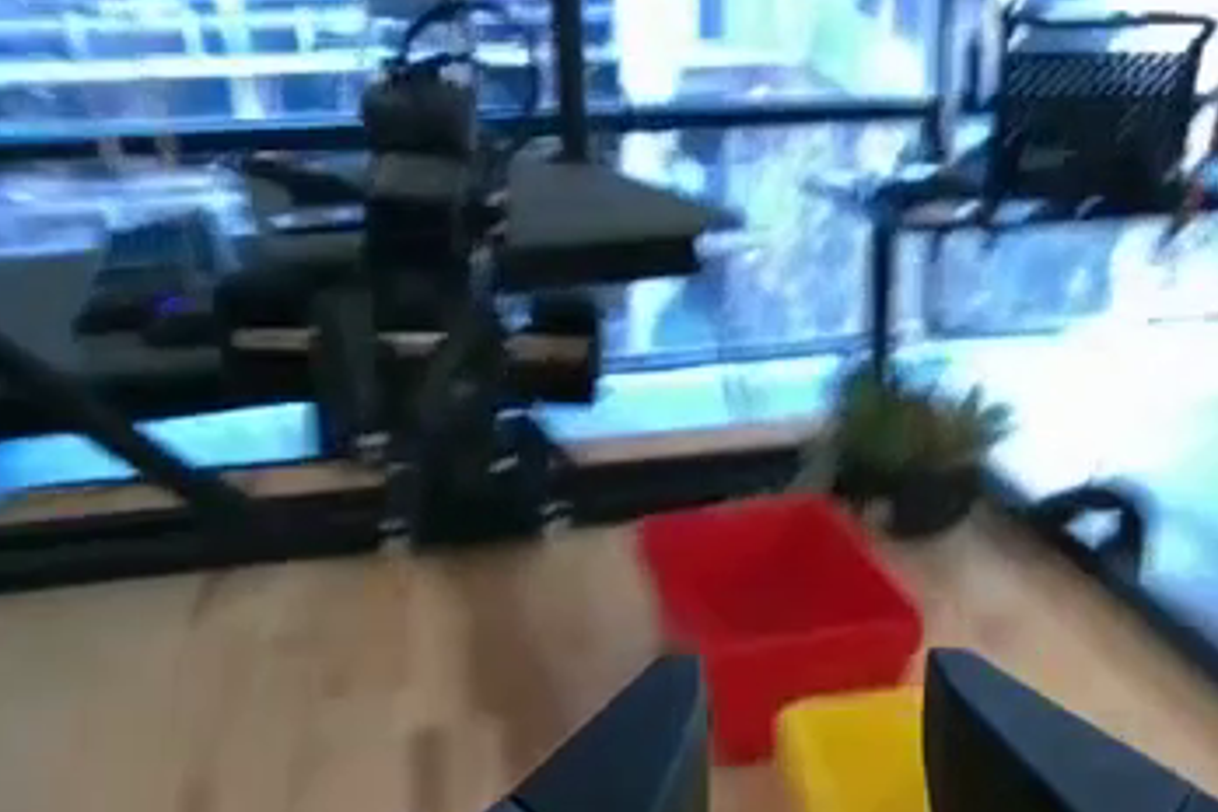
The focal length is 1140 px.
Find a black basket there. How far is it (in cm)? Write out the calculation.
Position in the image: (1093, 75)
Edges: (1091, 199), (1106, 17)
Size in the image = √((1106 − 1091)² + (199 − 17)²) = 183 px
Real size ≈ 37.4 cm
Distance = focal length × real size / size in the image = 1140 × 37.4 / 183 = 233.0 cm
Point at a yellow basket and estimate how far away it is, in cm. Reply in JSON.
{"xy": [852, 750], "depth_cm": 46.8}
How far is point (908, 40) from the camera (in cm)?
351.9
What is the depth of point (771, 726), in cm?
53.7
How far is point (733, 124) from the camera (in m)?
3.492
